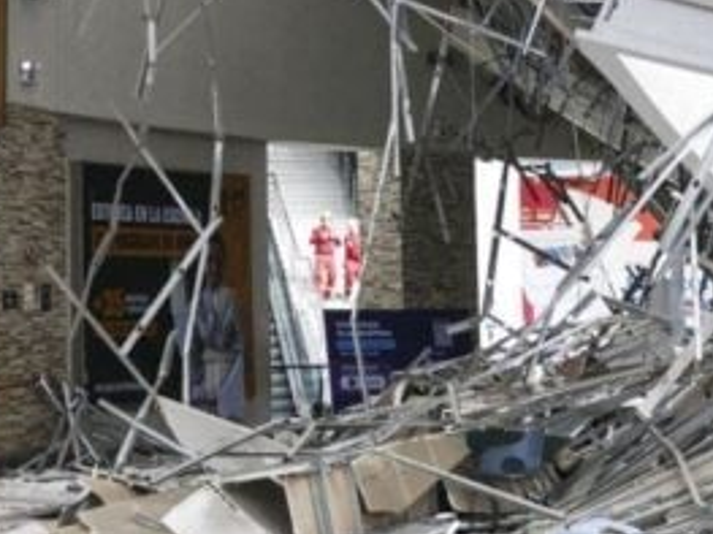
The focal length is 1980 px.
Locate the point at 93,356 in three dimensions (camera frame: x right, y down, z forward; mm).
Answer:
(-2803, 952, 21140)

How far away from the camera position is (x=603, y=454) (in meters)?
12.6

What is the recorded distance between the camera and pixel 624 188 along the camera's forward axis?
26.9m

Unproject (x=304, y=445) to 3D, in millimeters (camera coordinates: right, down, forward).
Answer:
(-341, 1186, 13154)

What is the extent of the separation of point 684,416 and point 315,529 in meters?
2.38

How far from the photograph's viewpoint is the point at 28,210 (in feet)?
65.1

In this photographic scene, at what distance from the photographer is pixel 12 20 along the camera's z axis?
64.6 feet

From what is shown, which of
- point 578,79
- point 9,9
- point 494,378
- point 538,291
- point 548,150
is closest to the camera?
point 494,378

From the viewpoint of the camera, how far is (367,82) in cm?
2533

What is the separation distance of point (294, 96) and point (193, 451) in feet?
38.4

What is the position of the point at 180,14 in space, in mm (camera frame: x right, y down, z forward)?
(-2001, -2864, 22397)

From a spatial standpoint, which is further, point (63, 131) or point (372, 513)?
point (63, 131)

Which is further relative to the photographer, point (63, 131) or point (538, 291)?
point (538, 291)

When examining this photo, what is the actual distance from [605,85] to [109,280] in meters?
6.55

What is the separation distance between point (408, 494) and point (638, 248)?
2816 cm

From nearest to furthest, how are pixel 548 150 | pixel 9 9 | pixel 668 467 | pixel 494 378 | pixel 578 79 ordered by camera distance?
1. pixel 668 467
2. pixel 494 378
3. pixel 9 9
4. pixel 578 79
5. pixel 548 150

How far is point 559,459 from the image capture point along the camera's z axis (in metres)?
12.9

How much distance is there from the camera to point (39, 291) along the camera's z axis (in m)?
19.9

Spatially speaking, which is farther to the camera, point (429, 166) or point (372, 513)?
point (429, 166)

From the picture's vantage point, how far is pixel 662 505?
11.2m

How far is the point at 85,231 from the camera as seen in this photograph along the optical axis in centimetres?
2104

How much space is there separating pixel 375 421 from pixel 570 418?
1331 millimetres

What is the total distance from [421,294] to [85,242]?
6.22 meters
